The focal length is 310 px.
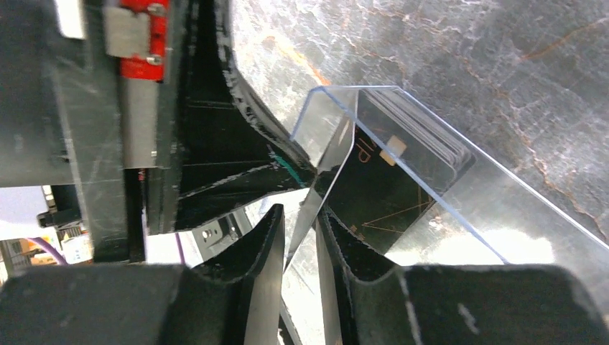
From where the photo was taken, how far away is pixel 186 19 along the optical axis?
6.6cm

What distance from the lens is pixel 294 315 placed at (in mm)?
298

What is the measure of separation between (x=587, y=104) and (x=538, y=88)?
0.055 feet

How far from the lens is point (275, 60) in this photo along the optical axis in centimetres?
23.9

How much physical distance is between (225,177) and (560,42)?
0.143m

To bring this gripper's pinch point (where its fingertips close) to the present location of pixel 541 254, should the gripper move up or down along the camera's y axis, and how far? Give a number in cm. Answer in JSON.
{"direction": "down", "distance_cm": 1.9}

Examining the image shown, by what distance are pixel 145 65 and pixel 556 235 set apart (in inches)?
6.48

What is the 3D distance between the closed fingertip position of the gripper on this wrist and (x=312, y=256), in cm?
12.2

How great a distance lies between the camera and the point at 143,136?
7.7cm

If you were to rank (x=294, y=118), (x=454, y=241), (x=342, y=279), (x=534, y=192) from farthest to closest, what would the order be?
(x=294, y=118) → (x=454, y=241) → (x=534, y=192) → (x=342, y=279)

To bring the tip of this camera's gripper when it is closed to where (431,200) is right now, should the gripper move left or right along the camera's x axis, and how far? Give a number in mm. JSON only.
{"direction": "right", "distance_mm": 70}

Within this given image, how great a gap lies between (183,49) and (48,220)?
0.937 feet

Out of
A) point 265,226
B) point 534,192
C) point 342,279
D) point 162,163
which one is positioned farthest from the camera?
point 534,192

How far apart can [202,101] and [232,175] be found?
42 millimetres

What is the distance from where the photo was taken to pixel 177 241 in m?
0.471

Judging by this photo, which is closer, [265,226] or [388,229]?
[265,226]

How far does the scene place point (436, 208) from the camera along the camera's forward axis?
0.554 ft

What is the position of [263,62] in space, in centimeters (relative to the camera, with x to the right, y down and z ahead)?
(-3.2, -8.9, 25.0)

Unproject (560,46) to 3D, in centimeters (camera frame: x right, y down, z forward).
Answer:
(9.9, -4.9, 11.8)

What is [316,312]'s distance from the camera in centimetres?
27.1

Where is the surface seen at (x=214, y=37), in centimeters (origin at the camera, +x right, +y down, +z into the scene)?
(-2.4, -3.7, 8.5)

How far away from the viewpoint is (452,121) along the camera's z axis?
0.153m

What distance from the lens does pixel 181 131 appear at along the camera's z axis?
0.286ft

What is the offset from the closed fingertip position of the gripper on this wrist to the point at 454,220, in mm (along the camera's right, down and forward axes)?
(81, 7, 13)

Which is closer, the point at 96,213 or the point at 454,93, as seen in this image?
the point at 96,213

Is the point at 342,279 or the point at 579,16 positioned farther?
the point at 579,16

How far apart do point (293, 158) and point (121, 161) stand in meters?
0.080
